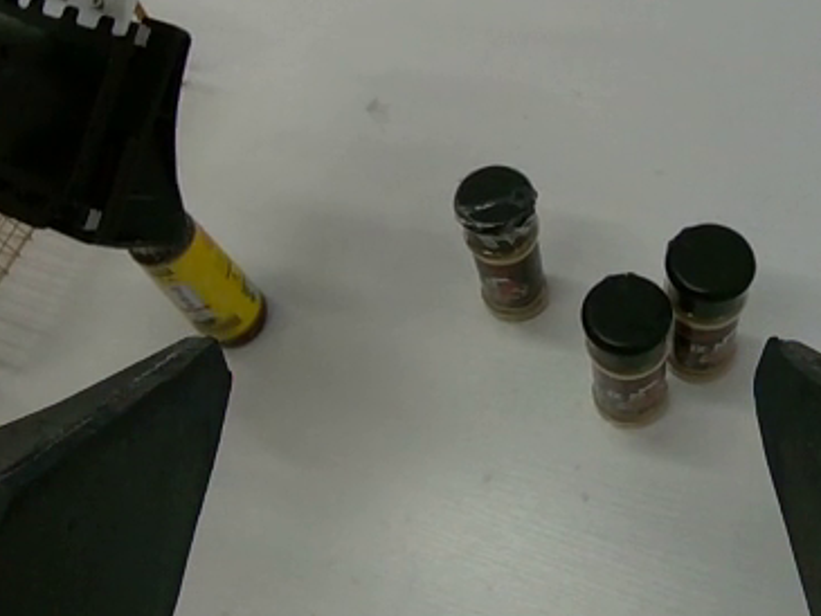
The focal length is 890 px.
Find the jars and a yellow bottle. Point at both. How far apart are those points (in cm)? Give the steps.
Jars: at (504, 243), depth: about 44.7 cm
Yellow bottle: at (205, 286), depth: about 48.2 cm
Difference in the image plane: about 16.4 cm
Depth difference = 48.2 - 44.7 = 3.5 cm
Total distance = sqrt(difference in the image plane^2 + depth difference^2) = sqrt(16.4^2 + 3.5^2) = 16.8 cm
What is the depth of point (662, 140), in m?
0.572
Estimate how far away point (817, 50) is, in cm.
59.1
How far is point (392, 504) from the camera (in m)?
0.475
